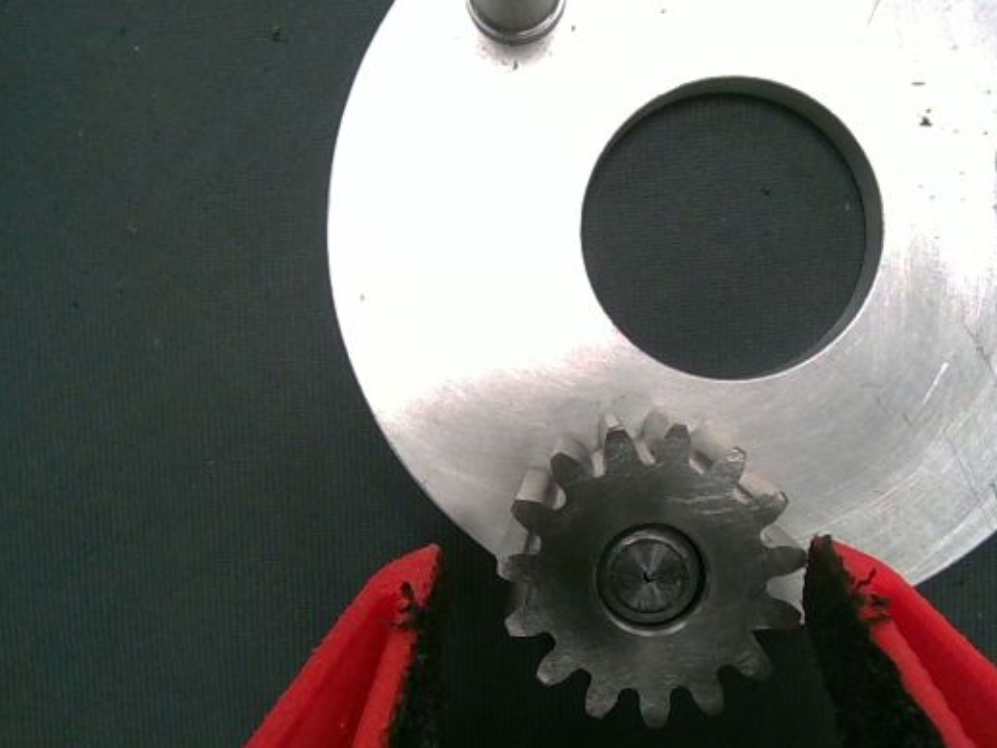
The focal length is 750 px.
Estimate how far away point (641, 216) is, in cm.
12.7
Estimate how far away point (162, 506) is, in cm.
13.0
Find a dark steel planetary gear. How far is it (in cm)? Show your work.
Pixel: (647, 564)
Endpoints: (540, 678), (749, 479)
Apparent span = √((749 - 540)² + (678 - 479)²) = 289 px
Real span ≈ 3.7 cm
Depth = focal length × real span / apparent span = 750 × 3.7 / 289 = 9.6 cm
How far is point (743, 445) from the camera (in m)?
0.123
